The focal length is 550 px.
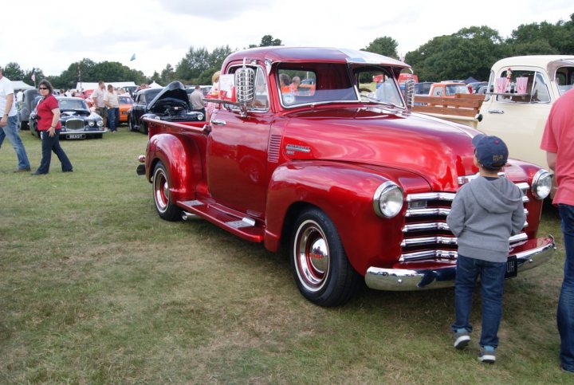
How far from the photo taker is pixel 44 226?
6.59 m

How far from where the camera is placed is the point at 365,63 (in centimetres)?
525

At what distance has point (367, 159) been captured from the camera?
4.22m

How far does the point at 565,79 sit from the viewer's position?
7.47 meters

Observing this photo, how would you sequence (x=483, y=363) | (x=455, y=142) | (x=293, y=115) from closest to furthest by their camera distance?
1. (x=483, y=363)
2. (x=455, y=142)
3. (x=293, y=115)

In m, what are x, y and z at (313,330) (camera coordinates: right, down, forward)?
(0.19, 0.98, 3.91)

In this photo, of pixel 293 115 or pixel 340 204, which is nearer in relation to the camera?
pixel 340 204

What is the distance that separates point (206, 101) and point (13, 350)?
3.14 meters

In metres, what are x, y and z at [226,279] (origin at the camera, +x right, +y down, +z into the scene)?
(-0.55, 0.78, 4.93)

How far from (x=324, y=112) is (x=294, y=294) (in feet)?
5.28

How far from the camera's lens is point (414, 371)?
3355 mm

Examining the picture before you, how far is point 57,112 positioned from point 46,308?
6.80m

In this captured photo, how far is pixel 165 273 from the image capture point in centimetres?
504

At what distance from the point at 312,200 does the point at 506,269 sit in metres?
1.41

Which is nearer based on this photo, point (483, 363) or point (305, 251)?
point (483, 363)

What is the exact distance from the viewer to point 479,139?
349 centimetres

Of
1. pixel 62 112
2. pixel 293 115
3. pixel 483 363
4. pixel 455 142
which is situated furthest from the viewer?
pixel 62 112

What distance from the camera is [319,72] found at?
5.14m

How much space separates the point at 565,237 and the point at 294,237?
1.99 metres

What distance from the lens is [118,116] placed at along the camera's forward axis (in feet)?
69.1

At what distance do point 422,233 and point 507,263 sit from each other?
1.89 feet

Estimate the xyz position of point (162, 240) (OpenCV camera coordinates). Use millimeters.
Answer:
(-1383, 530, 6102)
